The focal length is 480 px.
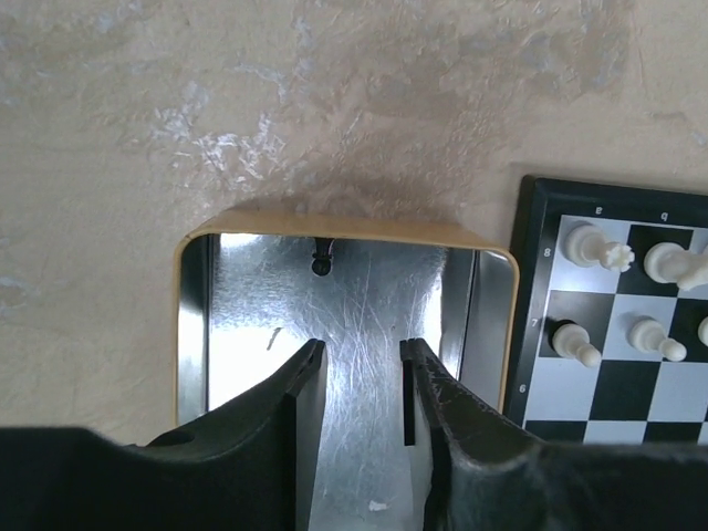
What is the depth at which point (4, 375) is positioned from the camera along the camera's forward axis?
0.209 metres

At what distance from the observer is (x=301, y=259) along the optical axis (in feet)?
0.666

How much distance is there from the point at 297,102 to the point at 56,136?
91 millimetres

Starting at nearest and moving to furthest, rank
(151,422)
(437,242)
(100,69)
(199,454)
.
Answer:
(199,454) < (437,242) < (100,69) < (151,422)

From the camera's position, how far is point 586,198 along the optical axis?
19.0 centimetres

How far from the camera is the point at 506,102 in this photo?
0.642 ft

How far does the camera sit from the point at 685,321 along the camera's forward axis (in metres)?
0.206

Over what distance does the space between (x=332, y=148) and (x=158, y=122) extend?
6.7 centimetres

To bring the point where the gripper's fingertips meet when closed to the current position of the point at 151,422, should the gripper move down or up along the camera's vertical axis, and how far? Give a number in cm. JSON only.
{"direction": "down", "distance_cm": 4.3}

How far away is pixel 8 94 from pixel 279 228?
11.8cm

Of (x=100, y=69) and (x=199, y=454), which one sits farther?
(x=100, y=69)

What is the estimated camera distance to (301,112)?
0.630 feet

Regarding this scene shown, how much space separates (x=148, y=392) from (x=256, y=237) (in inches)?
3.33

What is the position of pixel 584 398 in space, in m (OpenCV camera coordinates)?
(0.108, 0.062, 0.212)

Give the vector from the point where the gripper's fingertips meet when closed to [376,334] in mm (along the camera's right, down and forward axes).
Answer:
(5, 4, 65)

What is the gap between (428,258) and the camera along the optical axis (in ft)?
0.678

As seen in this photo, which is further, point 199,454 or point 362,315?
point 362,315

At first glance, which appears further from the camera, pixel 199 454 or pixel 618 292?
pixel 618 292

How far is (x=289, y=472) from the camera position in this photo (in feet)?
0.299

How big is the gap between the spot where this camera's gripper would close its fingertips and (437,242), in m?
0.041

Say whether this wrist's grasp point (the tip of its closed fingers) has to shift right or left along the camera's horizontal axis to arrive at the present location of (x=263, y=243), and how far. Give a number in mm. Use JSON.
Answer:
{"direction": "left", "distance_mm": 42}

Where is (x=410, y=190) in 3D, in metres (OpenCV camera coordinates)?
(0.025, -0.032, 0.202)

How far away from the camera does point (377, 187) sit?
200 millimetres

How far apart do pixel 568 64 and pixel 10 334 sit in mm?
257

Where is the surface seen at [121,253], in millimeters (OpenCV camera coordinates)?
(-94, -5, 200)

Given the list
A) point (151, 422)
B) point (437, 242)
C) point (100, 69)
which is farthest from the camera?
point (151, 422)

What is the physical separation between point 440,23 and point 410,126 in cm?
4.1
